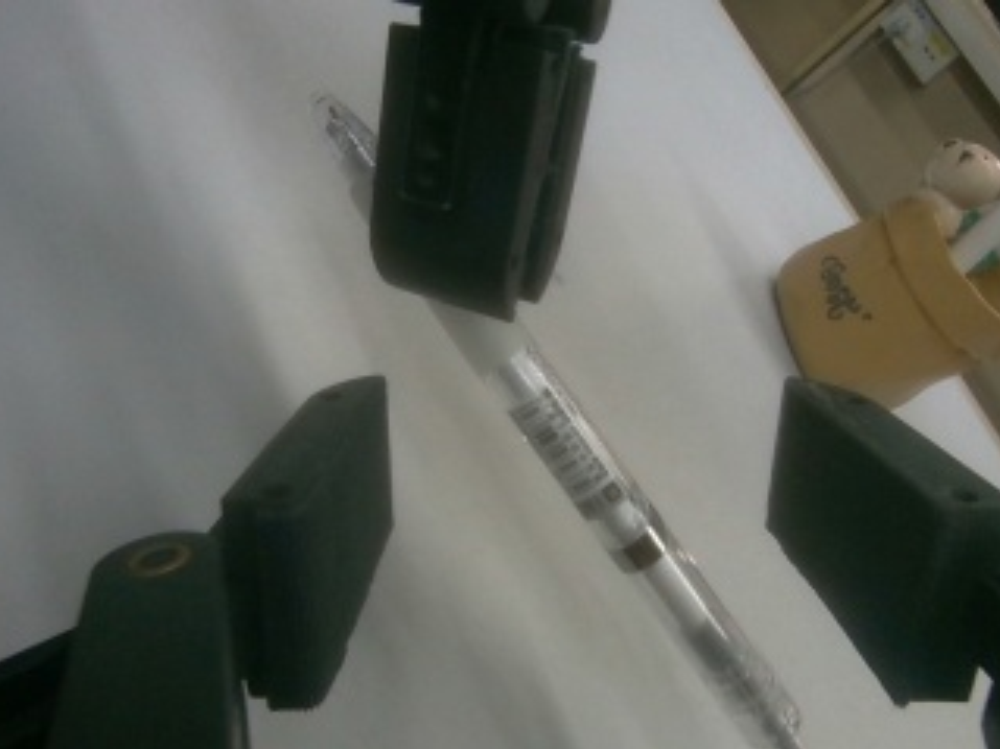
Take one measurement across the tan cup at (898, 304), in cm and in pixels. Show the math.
True span ≈ 7.4 cm
Opposite edges: (860, 225), (934, 380)
Span in pixels = √((934 - 860)² + (380 - 225)²) = 172 px
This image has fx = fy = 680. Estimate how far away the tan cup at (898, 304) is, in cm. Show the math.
Distance from the camera = focal length · true span / span in pixels = 680 · 7.4 / 172 = 29.3 cm
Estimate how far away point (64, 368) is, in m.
0.129
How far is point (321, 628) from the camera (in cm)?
7.0
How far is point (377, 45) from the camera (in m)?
0.238
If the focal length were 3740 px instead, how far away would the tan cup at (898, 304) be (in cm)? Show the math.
Distance from the camera = focal length · true span / span in pixels = 3740 · 7.4 / 172 = 160.9 cm
